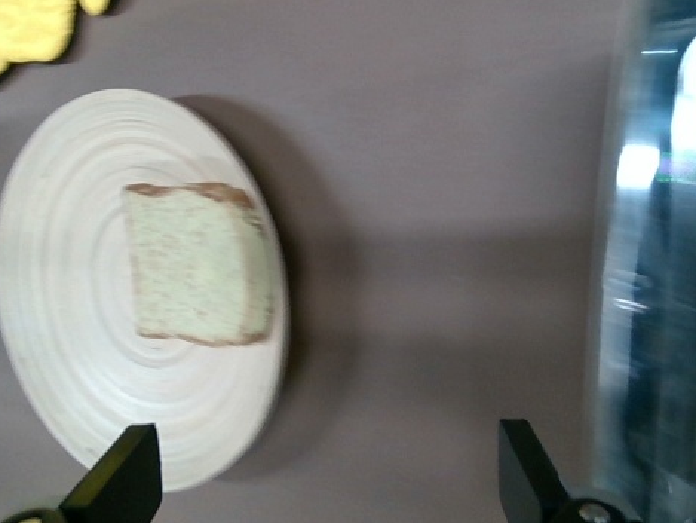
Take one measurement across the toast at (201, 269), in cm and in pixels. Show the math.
Actual size ≈ 11.0 cm
Endpoints: (196, 183), (207, 344)
Size in the image = sqrt((207 - 196)^2 + (344 - 183)^2) = 161 px
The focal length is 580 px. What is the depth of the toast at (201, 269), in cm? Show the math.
Depth = focal length * actual size / size in the image = 580 * 11.0 / 161 = 39.6 cm
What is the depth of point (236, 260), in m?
0.359
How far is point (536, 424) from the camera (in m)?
0.340
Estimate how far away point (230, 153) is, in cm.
37.3
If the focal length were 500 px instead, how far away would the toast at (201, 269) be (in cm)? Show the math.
Depth = focal length * actual size / size in the image = 500 * 11.0 / 161 = 34.2 cm
